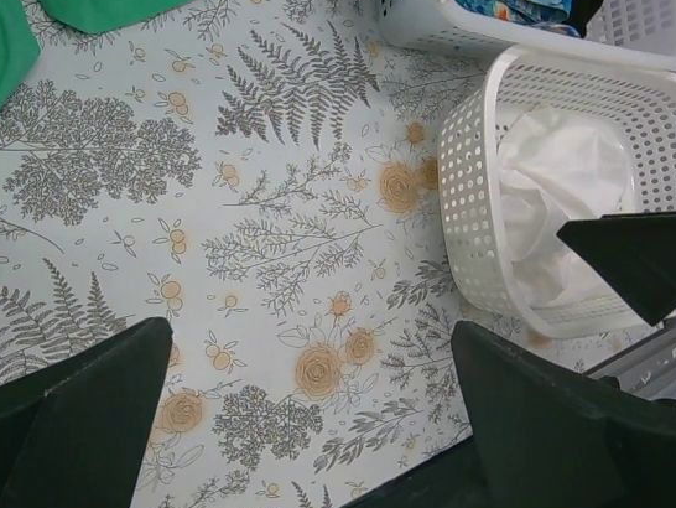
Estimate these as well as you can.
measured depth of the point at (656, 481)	63 mm
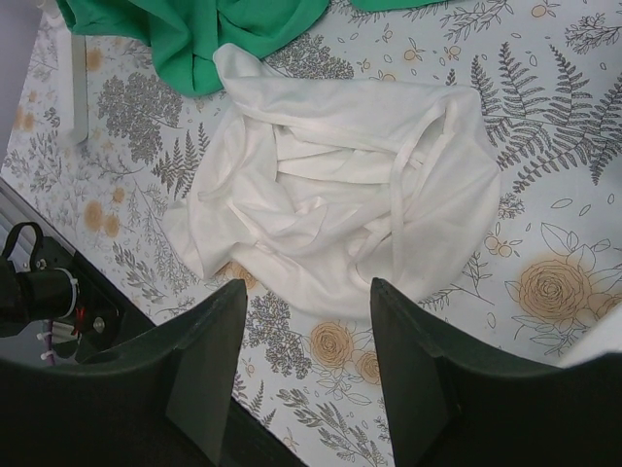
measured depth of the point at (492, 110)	269 mm
